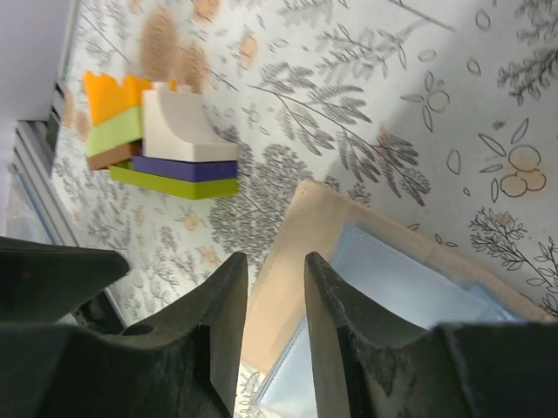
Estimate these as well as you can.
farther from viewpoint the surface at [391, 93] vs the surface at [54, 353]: The surface at [391, 93].
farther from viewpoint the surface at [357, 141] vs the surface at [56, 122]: The surface at [56, 122].
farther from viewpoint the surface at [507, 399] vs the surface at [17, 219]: The surface at [17, 219].
